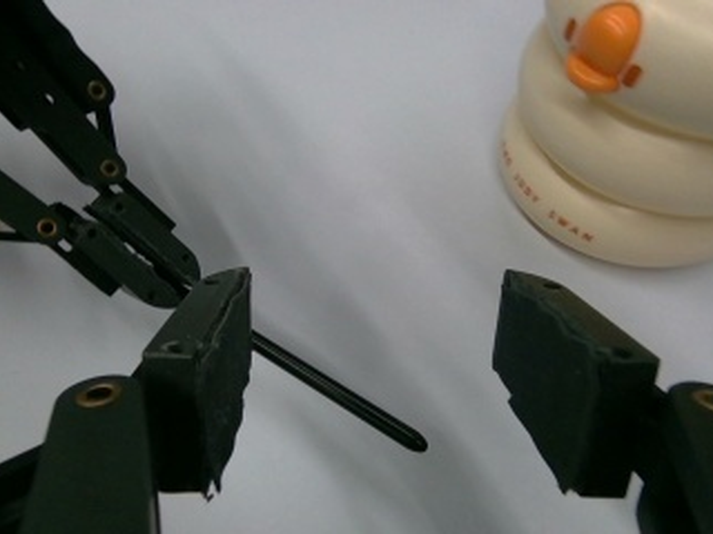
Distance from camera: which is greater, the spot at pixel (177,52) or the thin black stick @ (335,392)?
spot at pixel (177,52)

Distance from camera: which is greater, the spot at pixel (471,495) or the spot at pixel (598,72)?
spot at pixel (471,495)

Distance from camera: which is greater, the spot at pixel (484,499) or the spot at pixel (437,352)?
spot at pixel (437,352)

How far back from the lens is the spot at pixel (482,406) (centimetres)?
17.0

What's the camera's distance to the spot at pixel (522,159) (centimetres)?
18.6

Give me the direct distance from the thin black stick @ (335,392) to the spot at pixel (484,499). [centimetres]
5.8

